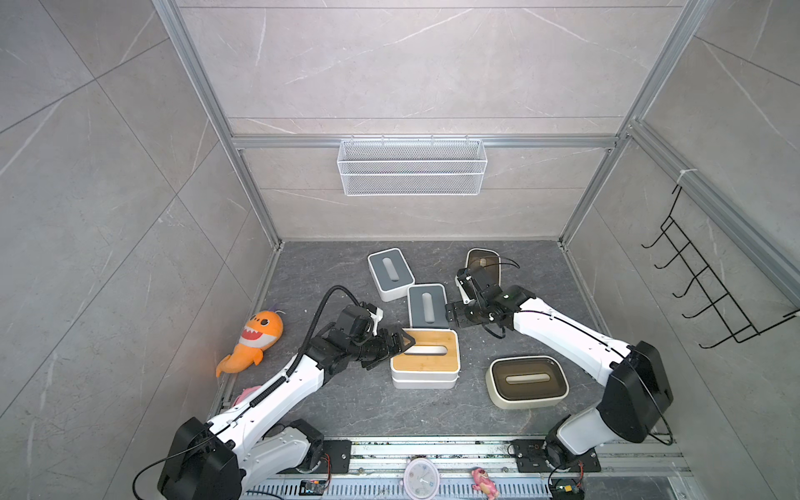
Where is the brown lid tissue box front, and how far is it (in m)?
(512, 383), 0.813 m
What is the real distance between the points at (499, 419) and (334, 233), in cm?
87.8
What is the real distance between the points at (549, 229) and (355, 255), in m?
0.802
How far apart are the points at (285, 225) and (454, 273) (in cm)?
69.8
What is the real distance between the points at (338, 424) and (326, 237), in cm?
73.1
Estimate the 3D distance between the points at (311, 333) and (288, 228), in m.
0.770
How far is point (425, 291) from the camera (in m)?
1.008
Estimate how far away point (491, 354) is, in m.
0.925
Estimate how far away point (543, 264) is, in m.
1.158
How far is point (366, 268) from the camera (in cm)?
112.9
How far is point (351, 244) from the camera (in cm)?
122.4
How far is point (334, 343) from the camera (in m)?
0.627
